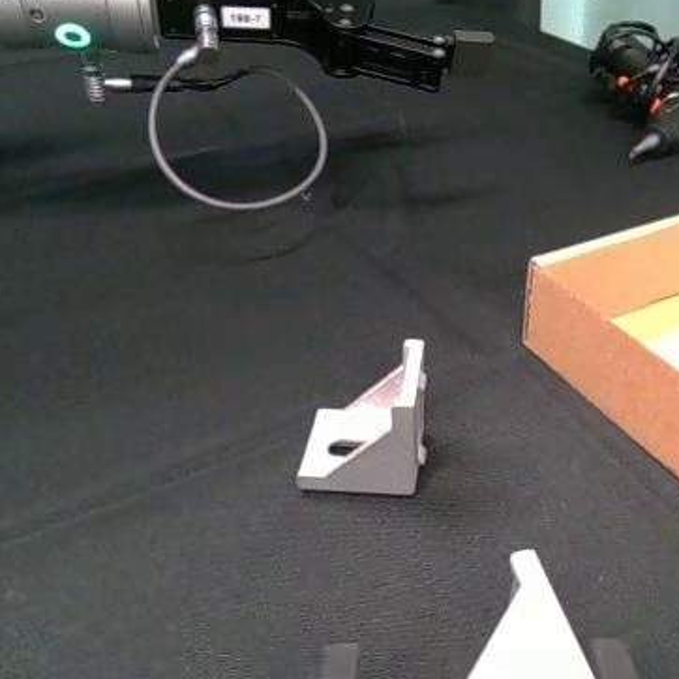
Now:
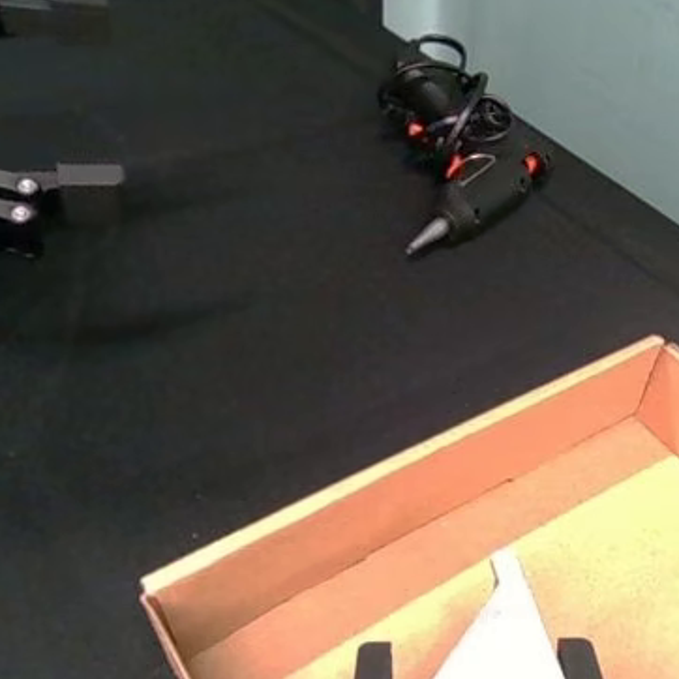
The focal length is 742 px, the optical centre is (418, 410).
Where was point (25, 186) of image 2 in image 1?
[437, 40]
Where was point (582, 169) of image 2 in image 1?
out of view
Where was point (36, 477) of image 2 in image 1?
[400, 265]
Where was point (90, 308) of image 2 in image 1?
[404, 188]
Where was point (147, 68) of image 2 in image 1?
hidden
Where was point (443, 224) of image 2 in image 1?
[656, 137]
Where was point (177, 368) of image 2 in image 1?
[477, 217]
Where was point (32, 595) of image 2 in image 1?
[420, 317]
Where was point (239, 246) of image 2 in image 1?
[499, 158]
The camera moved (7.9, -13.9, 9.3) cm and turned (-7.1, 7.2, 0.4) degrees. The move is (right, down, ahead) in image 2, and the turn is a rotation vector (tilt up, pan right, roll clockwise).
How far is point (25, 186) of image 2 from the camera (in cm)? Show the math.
Same point in image 1: (437, 40)
Lens distortion: small
Without the rotation = (437, 40) rotated by (7.1, -7.2, -0.4) degrees = (338, -85)
Shift in x = 338 - 25 = 313 px
Pixels from centre = 338 - 418 = -80 px
Depth = (focal length * move right - pixels from centre * move ahead) / shift = (742 * 7.9 - (-80) * 9.3) / 313 = (5861.8 - (-744)) / 313 = 6605.8 / 313 = 21.1 cm
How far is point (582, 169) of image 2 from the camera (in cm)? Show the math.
Same point in image 1: out of view, so can't triangulate
Estimated depth ≈ 44.0 cm
